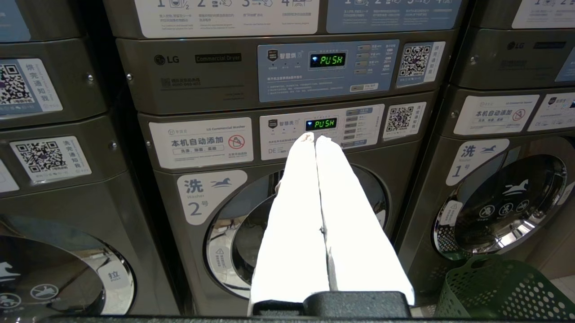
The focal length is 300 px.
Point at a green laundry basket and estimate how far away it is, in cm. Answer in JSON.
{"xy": [496, 288], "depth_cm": 119.3}
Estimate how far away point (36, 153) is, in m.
0.522
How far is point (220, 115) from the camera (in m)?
0.559
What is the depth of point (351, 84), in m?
0.592
